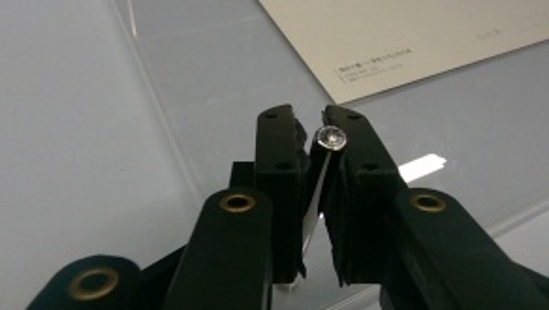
Q1. What's the camera depth reading for the surface at (x=521, y=179)?
1: 9.2 cm
2: 15.8 cm
3: 5.3 cm
A1. 2

Q2. What's the camera depth reading for the surface at (x=446, y=158)?
1: 4.8 cm
2: 8.8 cm
3: 16.2 cm
A2. 3

Q3. What's the camera depth reading for the surface at (x=0, y=38)?
1: 18.8 cm
2: 9.4 cm
A3. 1

Q4. What's the camera depth reading for the surface at (x=358, y=83)?
1: 9.7 cm
2: 18.5 cm
A4. 2

Q5. What's the camera depth reading for the surface at (x=104, y=49)?
1: 18.8 cm
2: 32.4 cm
A5. 1

Q6. What's the camera depth reading for the surface at (x=517, y=160)?
1: 8.5 cm
2: 16.4 cm
A6. 2

Q7. What's the distance from my viewpoint to the surface at (x=222, y=158)?
1: 15.4 cm
2: 8.5 cm
3: 28.2 cm
A7. 1

